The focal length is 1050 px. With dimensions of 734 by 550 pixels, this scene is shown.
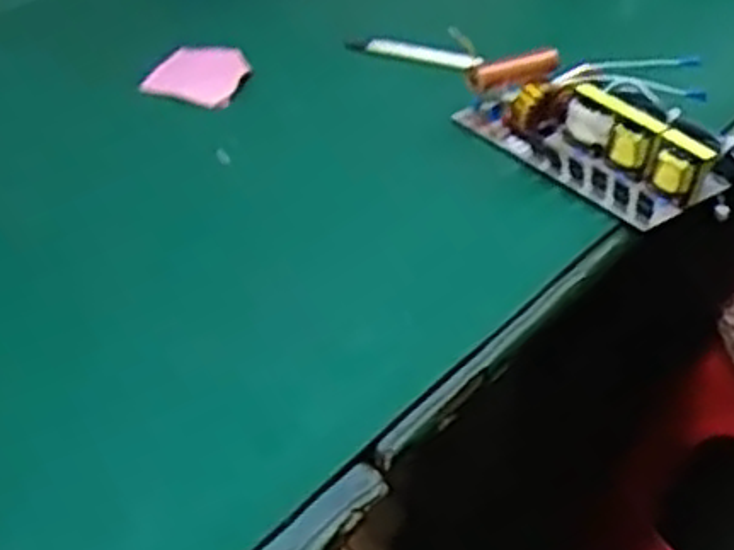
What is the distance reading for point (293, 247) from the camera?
0.983 metres

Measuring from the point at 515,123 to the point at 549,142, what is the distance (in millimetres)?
37

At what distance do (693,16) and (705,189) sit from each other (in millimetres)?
606

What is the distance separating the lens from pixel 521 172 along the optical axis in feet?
2.997

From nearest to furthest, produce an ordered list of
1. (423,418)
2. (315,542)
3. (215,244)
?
(315,542)
(423,418)
(215,244)

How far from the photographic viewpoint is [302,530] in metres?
0.598

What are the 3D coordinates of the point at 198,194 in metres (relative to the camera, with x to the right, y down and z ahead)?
(-0.153, -0.073, 0.957)

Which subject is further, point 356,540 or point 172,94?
point 356,540

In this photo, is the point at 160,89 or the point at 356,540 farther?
the point at 356,540

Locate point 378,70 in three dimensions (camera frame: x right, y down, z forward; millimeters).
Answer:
(12, -196, 1004)

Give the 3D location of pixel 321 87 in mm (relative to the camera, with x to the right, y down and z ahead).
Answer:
(-42, -172, 965)

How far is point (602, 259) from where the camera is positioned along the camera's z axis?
0.843m

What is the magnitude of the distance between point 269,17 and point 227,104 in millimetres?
403

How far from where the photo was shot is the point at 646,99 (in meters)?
0.918

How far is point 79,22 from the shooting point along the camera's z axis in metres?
1.022

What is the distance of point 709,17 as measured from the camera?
1.373 meters

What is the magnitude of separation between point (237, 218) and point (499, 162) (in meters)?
0.244

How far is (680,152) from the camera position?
0.858 meters

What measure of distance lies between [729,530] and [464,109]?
2.958 feet

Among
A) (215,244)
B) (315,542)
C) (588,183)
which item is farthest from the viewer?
(215,244)

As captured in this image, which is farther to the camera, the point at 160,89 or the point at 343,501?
the point at 160,89

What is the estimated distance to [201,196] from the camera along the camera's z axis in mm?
956

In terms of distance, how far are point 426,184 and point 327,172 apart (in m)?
0.091
